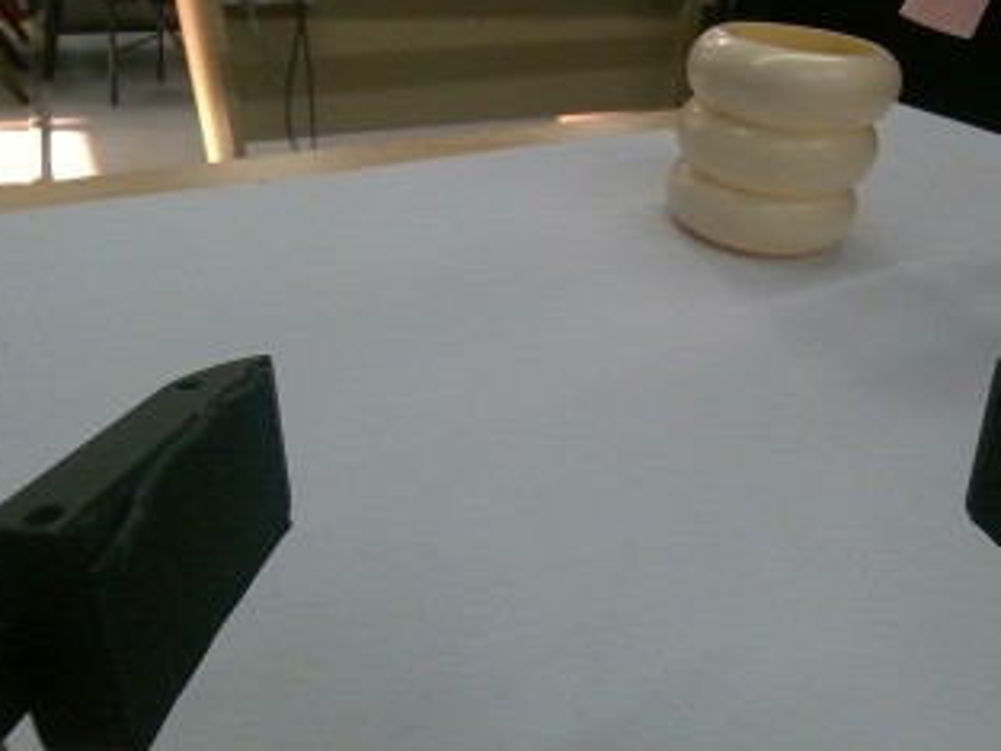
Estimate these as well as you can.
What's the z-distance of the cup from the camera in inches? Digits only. 12.9
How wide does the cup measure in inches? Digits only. 3.8
